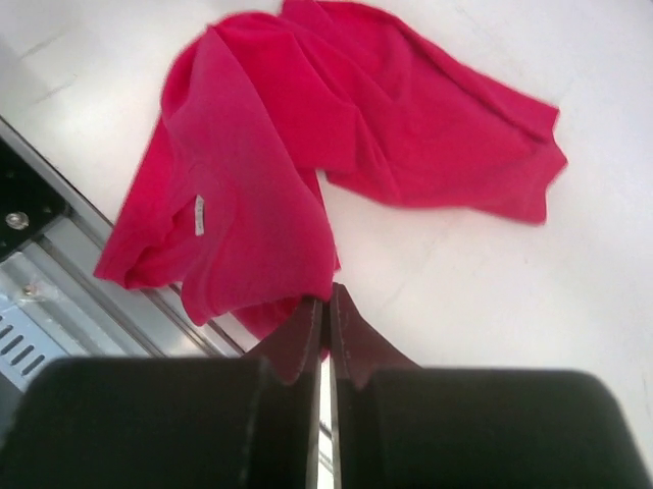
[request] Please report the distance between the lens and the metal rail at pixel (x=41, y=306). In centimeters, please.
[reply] 30.6cm
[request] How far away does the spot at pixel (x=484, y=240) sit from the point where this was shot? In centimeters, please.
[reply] 41.5cm
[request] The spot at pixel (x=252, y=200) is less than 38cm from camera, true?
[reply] yes
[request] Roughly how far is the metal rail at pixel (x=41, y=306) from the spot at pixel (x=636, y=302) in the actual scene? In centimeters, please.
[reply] 58.7cm
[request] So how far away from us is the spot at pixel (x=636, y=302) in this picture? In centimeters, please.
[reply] 44.4cm
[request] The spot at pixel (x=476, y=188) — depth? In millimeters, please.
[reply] 410mm
